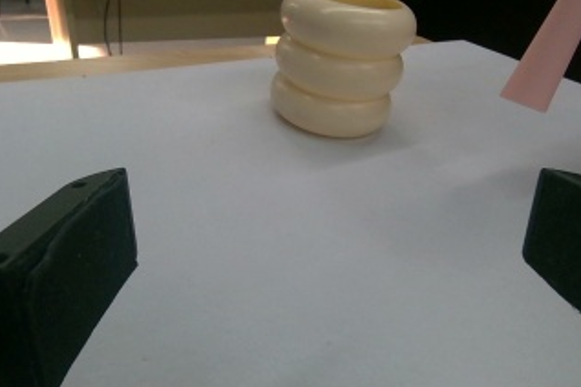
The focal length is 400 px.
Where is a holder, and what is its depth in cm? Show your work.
Location: (344, 61)
Edges: (277, 53), (402, 68)
Size in pixels = sqrt((402 - 277)^2 + (68 - 53)^2) = 126 px
Actual size: about 9.5 cm
Depth = focal length * actual size / size in pixels = 400 * 9.5 / 126 = 30.2 cm
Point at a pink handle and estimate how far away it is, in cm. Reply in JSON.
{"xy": [561, 33], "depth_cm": 23.9}
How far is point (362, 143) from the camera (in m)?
0.315
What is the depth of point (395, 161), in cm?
29.8
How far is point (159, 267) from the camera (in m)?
0.187
